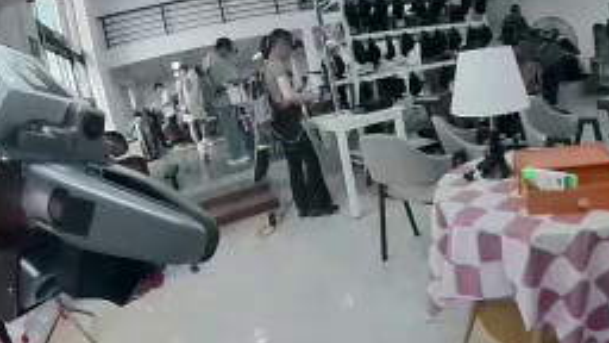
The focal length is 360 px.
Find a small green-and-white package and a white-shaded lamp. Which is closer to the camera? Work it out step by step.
Small green-and-white package: at (543, 177), depth ≈ 75.0 cm
White-shaded lamp: at (491, 84), depth ≈ 86.4 cm
Depths: 75.0 < 86.4
Closer: small green-and-white package
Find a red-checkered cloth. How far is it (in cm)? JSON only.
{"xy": [569, 256], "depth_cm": 65.3}
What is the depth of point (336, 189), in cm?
338.0
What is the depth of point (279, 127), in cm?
308.4
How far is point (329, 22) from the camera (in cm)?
373.1
